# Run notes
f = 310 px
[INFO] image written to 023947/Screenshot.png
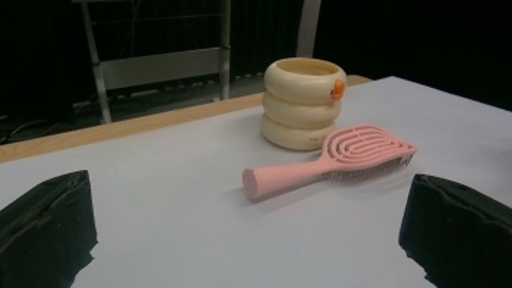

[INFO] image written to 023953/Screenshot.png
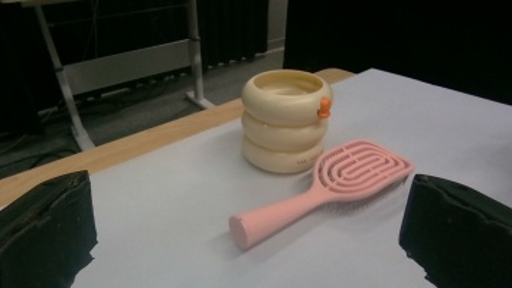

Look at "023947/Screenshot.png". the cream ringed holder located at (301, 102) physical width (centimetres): 9.7
